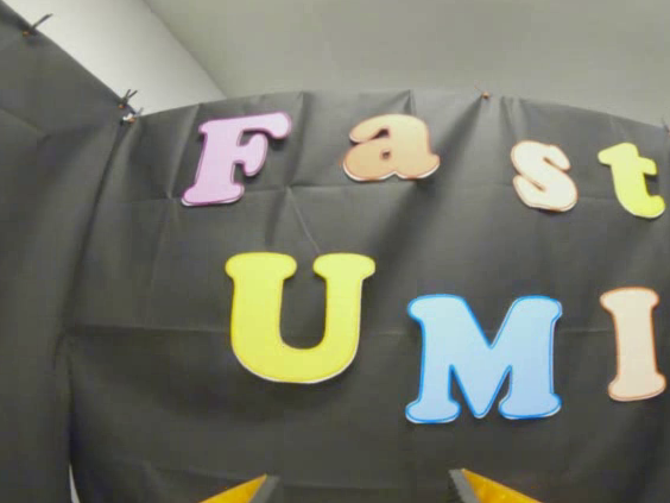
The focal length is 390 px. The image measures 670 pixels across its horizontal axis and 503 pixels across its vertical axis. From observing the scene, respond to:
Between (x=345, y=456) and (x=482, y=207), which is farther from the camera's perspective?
(x=482, y=207)

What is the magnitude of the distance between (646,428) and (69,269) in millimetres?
1701

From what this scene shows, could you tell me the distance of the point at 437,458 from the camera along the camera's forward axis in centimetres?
71.0

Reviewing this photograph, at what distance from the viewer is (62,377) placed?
2.735ft

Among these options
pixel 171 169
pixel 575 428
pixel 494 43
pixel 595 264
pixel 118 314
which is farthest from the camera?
pixel 494 43

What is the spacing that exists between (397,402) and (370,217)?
20.03 inches

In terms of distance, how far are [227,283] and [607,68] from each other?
2644 millimetres

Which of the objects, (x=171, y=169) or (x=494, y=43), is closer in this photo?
(x=171, y=169)

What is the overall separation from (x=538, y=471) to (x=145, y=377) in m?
1.028

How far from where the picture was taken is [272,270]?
916mm

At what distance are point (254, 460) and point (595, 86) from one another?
298.0 centimetres

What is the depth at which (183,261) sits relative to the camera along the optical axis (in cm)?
96.1

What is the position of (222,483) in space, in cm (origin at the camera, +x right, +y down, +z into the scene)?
(-29.4, 62.7, 73.6)

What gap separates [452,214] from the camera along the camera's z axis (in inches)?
35.55

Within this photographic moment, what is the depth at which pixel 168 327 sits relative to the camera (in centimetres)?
89.6

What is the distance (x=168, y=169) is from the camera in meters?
1.080

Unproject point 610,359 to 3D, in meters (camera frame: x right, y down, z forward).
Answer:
(0.669, 0.269, 0.707)

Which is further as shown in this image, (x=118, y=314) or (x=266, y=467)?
(x=118, y=314)

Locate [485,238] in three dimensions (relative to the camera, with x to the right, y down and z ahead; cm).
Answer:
(36.2, -4.5, 87.1)

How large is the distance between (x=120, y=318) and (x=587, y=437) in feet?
4.166

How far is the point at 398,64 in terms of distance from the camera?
228.0 cm

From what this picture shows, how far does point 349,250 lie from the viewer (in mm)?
919

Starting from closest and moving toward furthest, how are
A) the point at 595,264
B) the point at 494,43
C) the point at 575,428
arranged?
the point at 575,428
the point at 595,264
the point at 494,43
